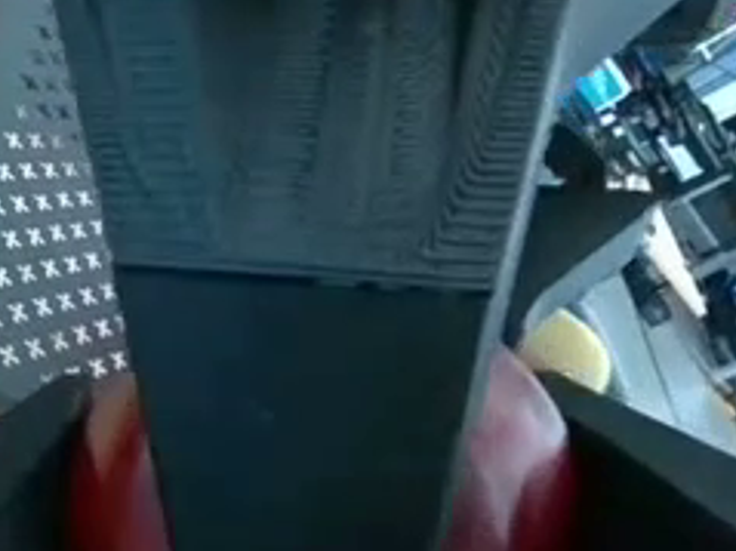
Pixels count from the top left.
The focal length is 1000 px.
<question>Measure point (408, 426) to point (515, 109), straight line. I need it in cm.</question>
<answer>approximately 2.3 cm</answer>
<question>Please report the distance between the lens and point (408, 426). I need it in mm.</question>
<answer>approximately 69 mm</answer>
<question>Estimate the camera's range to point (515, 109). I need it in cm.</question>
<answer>approximately 7.0 cm</answer>
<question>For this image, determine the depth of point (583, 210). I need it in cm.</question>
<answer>approximately 13.9 cm</answer>
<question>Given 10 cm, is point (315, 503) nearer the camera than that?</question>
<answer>yes</answer>
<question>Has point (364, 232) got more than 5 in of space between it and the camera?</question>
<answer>no</answer>
